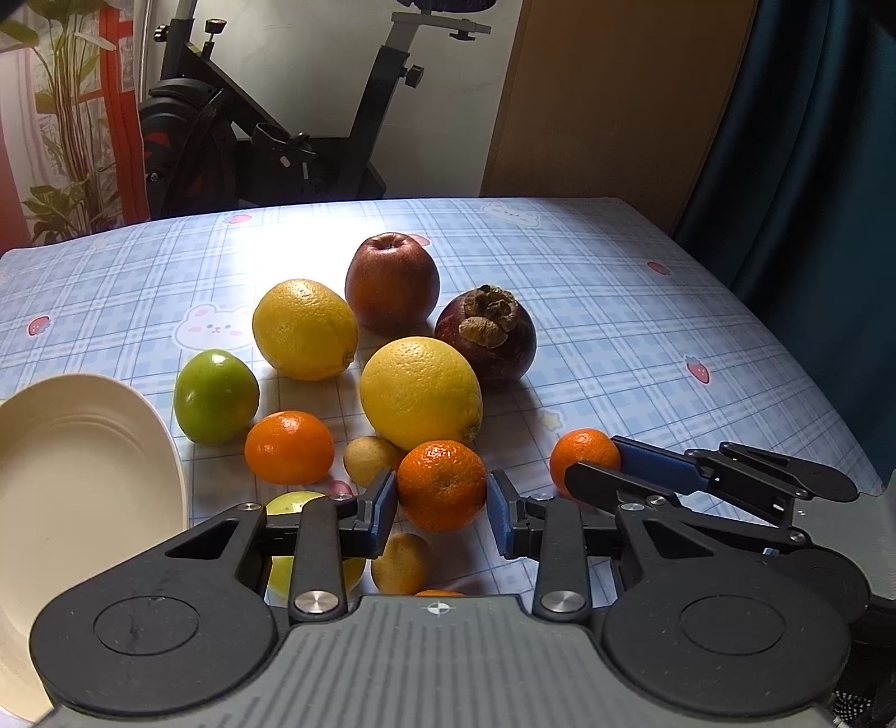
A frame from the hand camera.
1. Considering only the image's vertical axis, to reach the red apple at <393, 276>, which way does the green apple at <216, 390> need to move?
up
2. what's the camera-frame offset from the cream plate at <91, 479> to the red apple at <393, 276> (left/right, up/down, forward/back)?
0.144 meters right, 0.103 meters up, 0.075 meters forward
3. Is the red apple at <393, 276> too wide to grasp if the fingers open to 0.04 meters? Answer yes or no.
yes
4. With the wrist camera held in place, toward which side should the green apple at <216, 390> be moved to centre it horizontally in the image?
right
